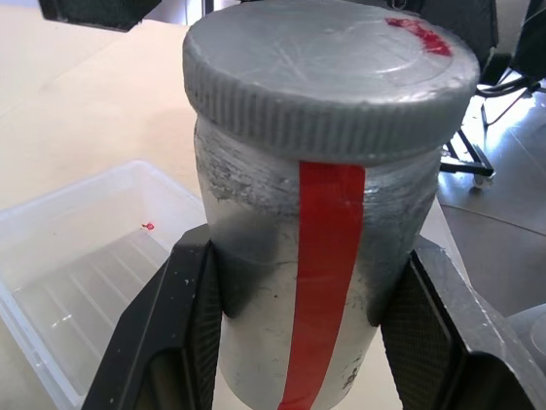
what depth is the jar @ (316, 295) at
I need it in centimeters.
6.8
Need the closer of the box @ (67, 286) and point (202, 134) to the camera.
point (202, 134)
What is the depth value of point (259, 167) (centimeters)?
5.8
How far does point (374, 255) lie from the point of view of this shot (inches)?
2.5
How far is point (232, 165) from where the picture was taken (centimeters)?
6.1
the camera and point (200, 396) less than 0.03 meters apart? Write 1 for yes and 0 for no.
0
